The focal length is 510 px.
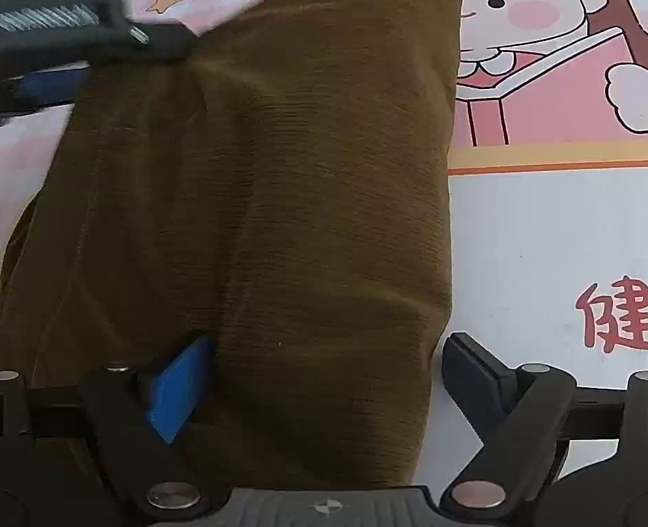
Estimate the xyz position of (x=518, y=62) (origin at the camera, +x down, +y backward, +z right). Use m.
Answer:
(-0.094, -0.222, 0.093)

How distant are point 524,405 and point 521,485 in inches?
0.86

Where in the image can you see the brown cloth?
[266,203]

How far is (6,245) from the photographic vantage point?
259 mm

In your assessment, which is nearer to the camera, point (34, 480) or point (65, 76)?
point (34, 480)

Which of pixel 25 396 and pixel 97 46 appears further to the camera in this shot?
pixel 97 46

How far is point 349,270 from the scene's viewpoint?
0.402 ft

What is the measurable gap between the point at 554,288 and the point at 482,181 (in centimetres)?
5.3

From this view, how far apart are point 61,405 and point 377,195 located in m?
0.086

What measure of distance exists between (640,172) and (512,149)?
5.5cm

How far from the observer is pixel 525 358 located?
15.8 cm

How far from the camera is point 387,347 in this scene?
0.382 ft

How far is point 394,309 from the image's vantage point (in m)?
0.119

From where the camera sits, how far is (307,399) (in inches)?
4.56

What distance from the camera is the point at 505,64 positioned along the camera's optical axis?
0.735 ft

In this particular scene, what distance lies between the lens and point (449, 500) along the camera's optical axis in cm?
6.0

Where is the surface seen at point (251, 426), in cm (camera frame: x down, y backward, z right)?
(3.9, -11.8, -1.7)
